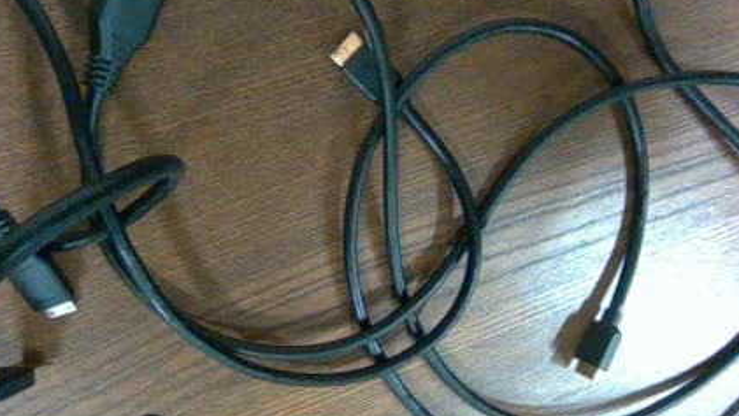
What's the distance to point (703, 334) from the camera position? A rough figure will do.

0.29 m

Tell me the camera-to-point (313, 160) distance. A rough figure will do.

0.23 m

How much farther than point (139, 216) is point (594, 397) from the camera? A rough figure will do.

0.07 m

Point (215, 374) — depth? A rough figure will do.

0.22 m

